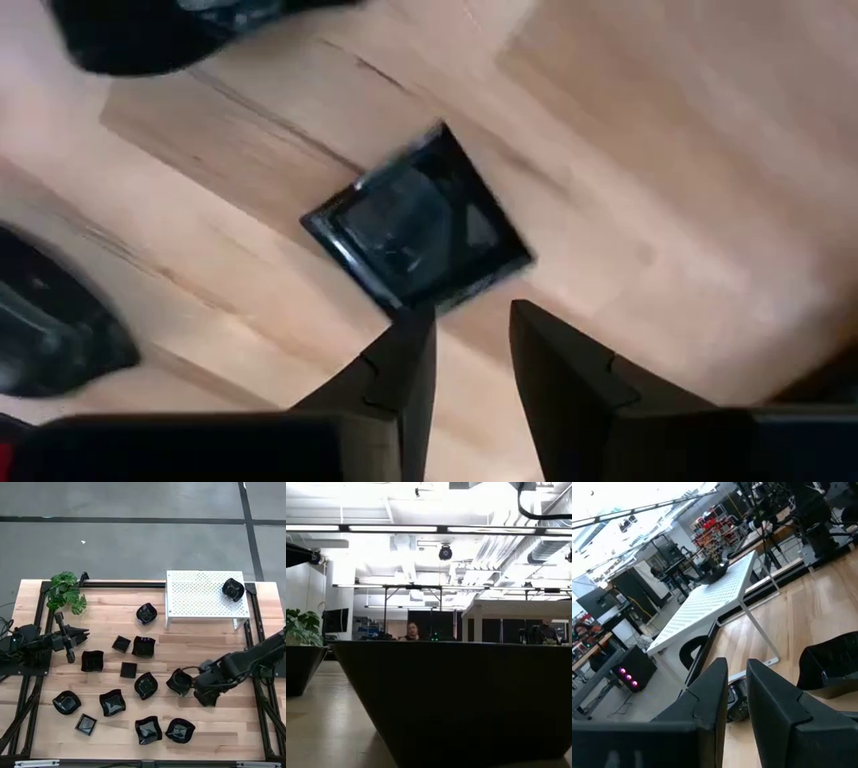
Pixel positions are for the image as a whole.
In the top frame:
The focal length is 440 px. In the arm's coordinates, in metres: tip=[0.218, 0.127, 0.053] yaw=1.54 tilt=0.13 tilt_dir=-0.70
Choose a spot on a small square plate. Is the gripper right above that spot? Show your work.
Small square plate: pixel (416, 231)
Where the gripper would land: (480, 224)
Offset right in the image ≈ -0.023 m
Offset up in the image ≈ -0.003 m
Image right, in the arm's axes = (cos(yaw), sin(yaw)) = (cos(1.54), sin(1.54)) = (0.031, 1.000)
Image up, in the arm's axes = (-sin(yaw), cos(yaw)) = (-1.000, 0.031)
Move = offset right × image right + offset up × image up = -0.023 × (0.031, 1.000) + (-0.003) × (-1.000, 0.031) = (0.002, -0.023) m
Target = tip + move = (0.218, 0.127) + (0.002, -0.023) = (0.220, 0.104) m
Distance to move = √(0.002² + (-0.023)²) = 0.023 m
Lined up (within 0.02 m)? 0.023 ≥ 0.02, so no
